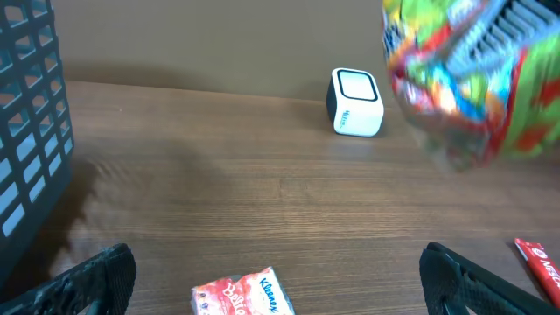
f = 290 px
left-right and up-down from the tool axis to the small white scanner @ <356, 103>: Right 13.4 cm, then down 6.3 cm.
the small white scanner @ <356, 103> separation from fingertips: 45.0 cm.
